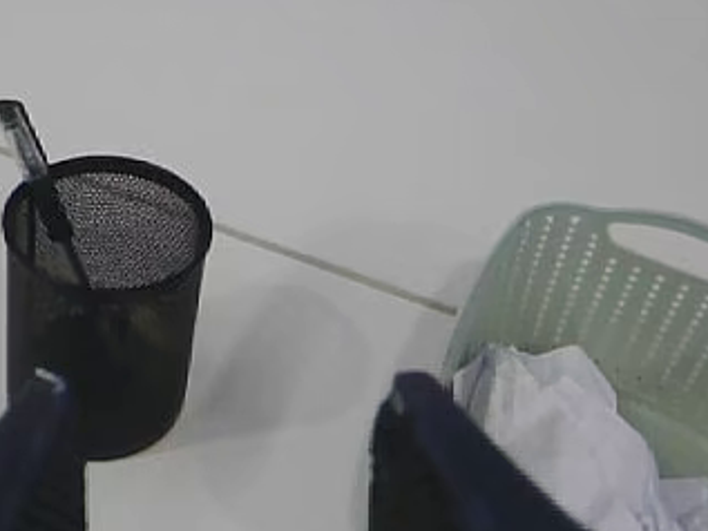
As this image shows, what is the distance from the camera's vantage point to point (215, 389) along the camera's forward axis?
1.666 ft

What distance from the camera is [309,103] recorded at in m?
0.690

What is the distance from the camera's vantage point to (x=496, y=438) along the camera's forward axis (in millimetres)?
467

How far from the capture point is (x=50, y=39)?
693 mm

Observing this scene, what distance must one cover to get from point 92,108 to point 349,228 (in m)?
0.176

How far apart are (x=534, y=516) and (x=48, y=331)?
35.0 cm

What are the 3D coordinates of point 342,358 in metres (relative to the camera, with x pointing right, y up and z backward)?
(-0.006, -0.044, -0.537)

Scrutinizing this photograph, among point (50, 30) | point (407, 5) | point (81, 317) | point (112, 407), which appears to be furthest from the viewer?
point (407, 5)

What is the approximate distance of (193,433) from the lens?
0.486 metres

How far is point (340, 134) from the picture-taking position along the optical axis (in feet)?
2.204

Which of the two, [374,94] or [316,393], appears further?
[374,94]

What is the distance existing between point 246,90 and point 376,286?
0.181 metres

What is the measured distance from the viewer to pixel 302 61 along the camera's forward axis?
0.724m

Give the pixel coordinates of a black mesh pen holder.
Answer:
[110, 297]

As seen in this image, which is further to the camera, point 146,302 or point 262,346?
point 262,346

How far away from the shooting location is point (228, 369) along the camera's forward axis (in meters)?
0.518

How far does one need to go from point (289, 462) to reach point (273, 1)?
0.402 meters

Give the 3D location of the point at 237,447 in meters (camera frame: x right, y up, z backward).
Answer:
(-0.051, -0.080, -0.486)
